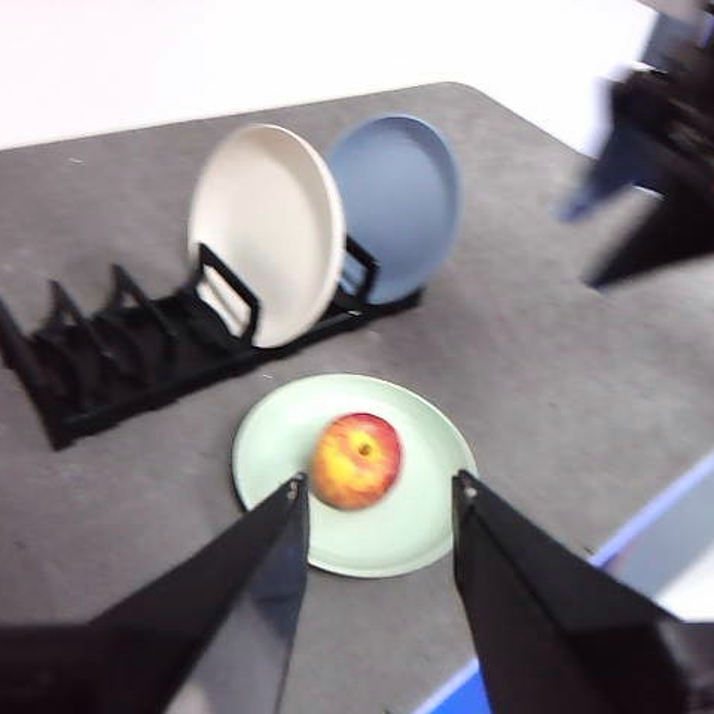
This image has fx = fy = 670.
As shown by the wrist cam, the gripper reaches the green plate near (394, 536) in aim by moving down.
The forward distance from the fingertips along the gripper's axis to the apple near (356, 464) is 34 centimeters.
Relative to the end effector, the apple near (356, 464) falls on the left.
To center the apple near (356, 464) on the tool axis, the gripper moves 2 centimeters to the left and 18 centimeters down.
